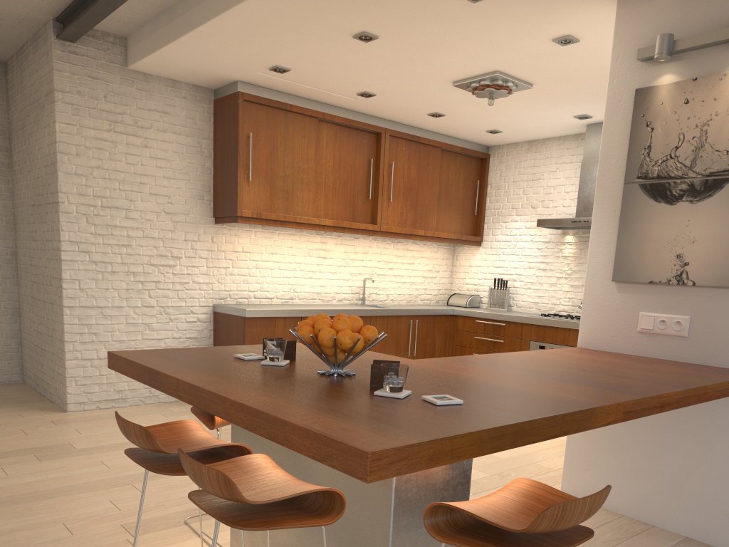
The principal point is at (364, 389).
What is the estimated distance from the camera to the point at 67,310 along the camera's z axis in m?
5.07

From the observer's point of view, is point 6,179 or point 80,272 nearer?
point 80,272

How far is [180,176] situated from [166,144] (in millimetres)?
278

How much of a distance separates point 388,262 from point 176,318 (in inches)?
104

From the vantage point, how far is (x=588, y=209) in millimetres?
6145

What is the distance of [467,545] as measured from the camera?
1.69 meters

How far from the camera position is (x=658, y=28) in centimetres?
319

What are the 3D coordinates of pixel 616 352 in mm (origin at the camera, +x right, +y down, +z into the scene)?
(1427, -209, 3510)

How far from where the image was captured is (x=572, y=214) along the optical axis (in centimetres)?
662

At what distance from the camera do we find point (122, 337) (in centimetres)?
539

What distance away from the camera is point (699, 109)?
3054mm

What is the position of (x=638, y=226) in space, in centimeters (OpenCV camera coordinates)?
(147, -87, 333)

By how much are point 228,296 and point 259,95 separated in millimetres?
1806

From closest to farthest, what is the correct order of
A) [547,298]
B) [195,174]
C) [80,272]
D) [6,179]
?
1. [80,272]
2. [195,174]
3. [6,179]
4. [547,298]

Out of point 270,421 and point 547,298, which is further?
point 547,298

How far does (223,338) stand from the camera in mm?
5798

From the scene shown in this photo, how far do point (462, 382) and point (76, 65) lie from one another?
4371 millimetres

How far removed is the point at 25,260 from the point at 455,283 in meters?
4.83

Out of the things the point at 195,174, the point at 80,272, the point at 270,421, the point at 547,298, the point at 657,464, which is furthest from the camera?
the point at 547,298

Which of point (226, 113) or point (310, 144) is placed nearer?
point (226, 113)

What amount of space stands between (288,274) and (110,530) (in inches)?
152

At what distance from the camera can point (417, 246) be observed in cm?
748

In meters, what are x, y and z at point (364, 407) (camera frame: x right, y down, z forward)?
(0.00, 0.05, 1.79)
